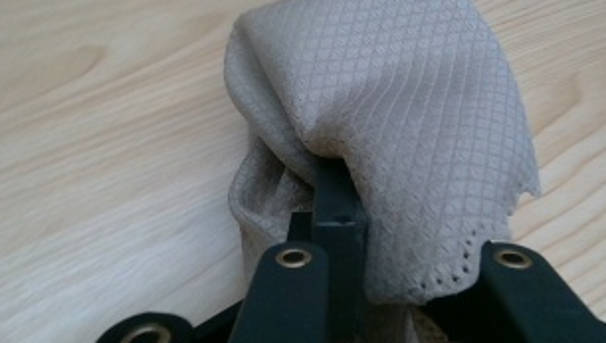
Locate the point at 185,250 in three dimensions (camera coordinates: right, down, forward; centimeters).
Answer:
(-3.6, 2.4, 13.5)

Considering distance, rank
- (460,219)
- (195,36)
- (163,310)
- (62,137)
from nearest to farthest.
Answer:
(460,219) < (163,310) < (62,137) < (195,36)

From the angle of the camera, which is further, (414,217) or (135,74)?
(135,74)

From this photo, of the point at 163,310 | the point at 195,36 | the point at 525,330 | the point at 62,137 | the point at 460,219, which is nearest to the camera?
the point at 525,330

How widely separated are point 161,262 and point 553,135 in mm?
158

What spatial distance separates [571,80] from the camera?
0.623 ft

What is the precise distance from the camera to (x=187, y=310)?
0.126m

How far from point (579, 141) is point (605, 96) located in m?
0.036

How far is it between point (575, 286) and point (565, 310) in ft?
0.335

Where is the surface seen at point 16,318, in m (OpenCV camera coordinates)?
(-0.077, 0.040, 0.122)

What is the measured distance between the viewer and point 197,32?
18.1 centimetres

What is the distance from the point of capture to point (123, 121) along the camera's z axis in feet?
0.512

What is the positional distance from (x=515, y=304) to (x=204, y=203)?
10.5cm

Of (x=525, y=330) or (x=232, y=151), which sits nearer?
(x=525, y=330)

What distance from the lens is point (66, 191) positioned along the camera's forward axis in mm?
141

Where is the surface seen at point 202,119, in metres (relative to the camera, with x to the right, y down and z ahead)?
(-0.036, -0.019, 0.160)

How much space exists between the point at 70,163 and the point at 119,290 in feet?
0.155

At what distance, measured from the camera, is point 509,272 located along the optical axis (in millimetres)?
66

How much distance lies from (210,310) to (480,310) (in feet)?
0.272

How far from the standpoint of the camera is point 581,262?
0.144m

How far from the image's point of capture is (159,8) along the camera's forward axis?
185mm

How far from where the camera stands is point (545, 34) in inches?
8.06

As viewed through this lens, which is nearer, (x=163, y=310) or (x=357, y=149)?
(x=357, y=149)
